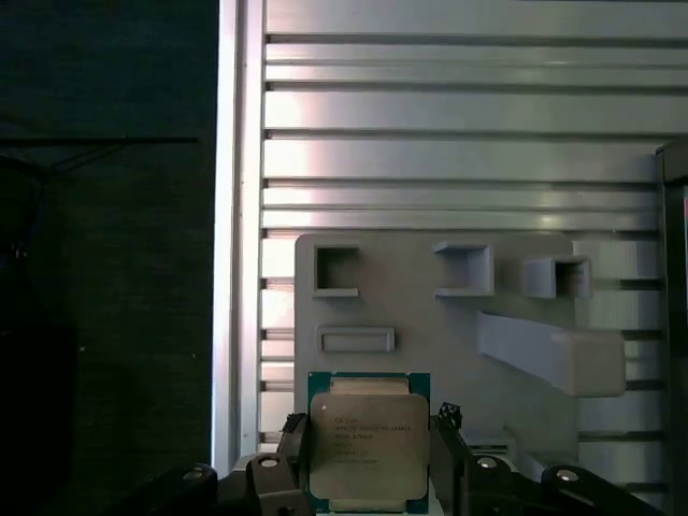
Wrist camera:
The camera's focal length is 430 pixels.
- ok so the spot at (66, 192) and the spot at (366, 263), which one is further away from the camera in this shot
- It's the spot at (66, 192).
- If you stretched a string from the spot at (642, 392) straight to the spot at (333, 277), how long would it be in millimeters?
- Roughly 261 mm.
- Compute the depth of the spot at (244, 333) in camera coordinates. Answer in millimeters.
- It's 334 mm away.
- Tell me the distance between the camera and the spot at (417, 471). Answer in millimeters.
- About 152 mm.
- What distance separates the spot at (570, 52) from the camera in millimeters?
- Its depth is about 346 mm.
